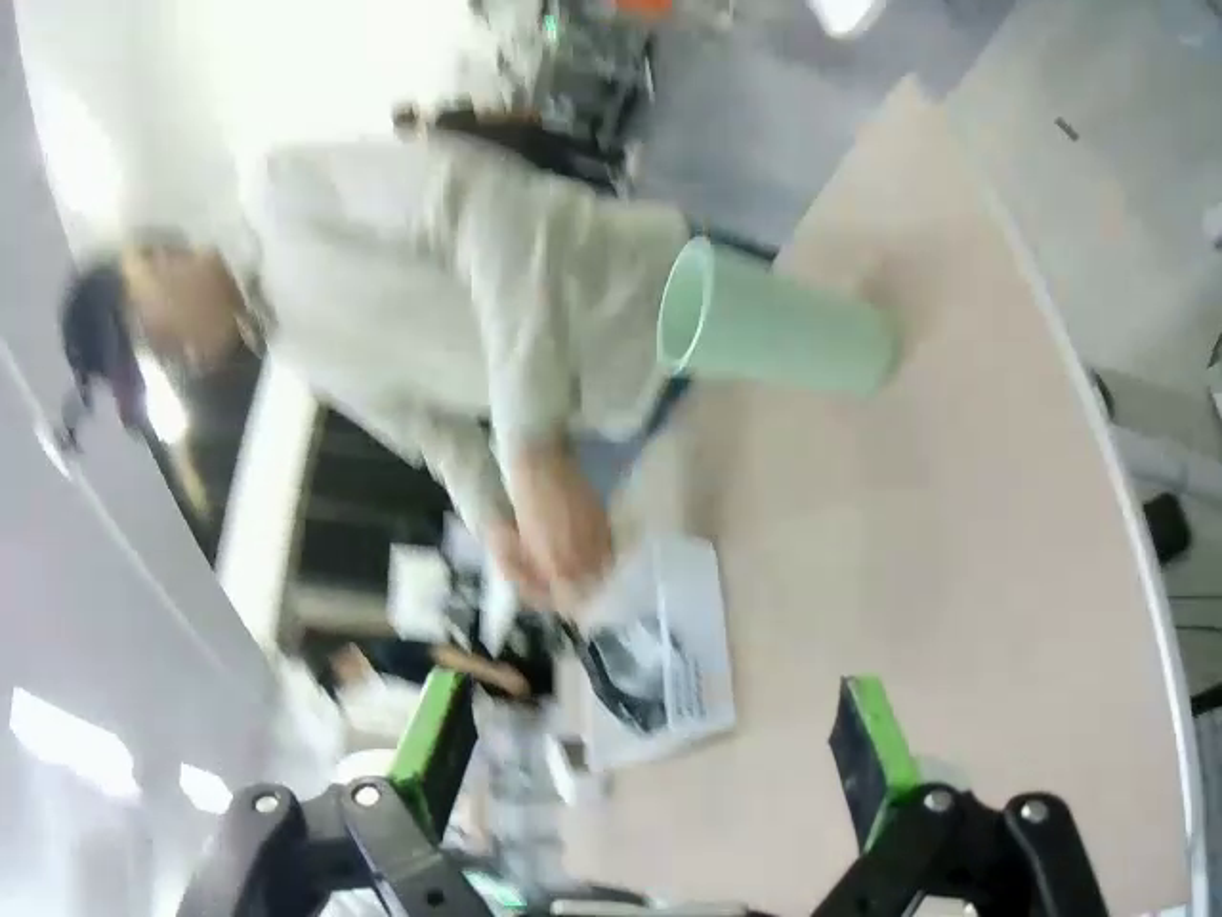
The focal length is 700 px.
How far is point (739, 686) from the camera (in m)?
0.594
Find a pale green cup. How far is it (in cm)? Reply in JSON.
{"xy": [736, 319], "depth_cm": 38.2}
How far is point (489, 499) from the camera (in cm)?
90.4
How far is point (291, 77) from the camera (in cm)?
318.0
